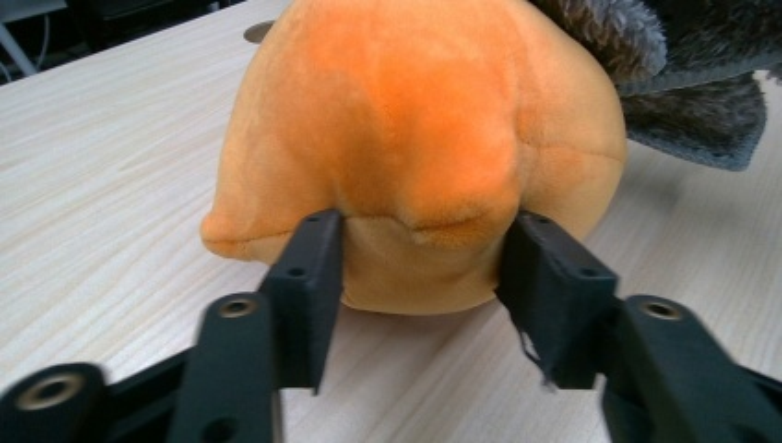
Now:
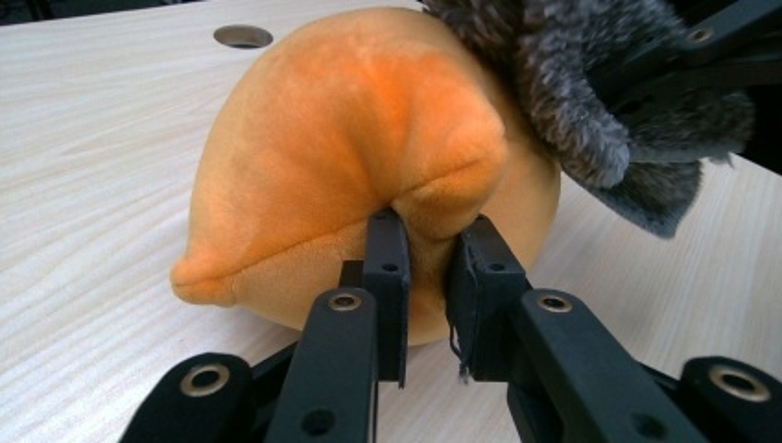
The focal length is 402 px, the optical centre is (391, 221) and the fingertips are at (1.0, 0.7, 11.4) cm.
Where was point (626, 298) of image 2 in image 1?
[729, 238]
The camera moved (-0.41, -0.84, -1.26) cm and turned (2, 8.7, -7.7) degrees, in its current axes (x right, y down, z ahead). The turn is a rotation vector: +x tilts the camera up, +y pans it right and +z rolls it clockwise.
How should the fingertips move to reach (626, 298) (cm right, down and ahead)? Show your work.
Same point in image 1: (729, 238)
Lens distortion: small
Corrected for the turn = (729, 238) rotated by (-2, -8.7, 7.7) degrees = (632, 286)
Shift in y = 286 - 298 = -12 px
Pixels from centre = 286 - 221 = 65 px
Depth = (focal length × move down - pixels from centre × move ahead) / shift = (402 × (-0.84) - 65 × (-1.26)) / (-12) = (-337.68 - (-81.9)) / (-12) = -255.78 / (-12) = 21.3 cm
Right of the camera = (x - centre x) × depth / focal length = (626 - 391) × 21.3 / 402 = 12.5 cm
Down from the camera = (y - centre y) × depth / focal length = (298 - 221) × 21.3 / 402 = 4.1 cm
Offset = (right, down, depth) - fingertips = (12.5, 4.1, 21.3) - (1.0, 0.7, 11.4) = (11.5, 3.4, 9.9) cm
Would the fingertips close on that exact spot? no
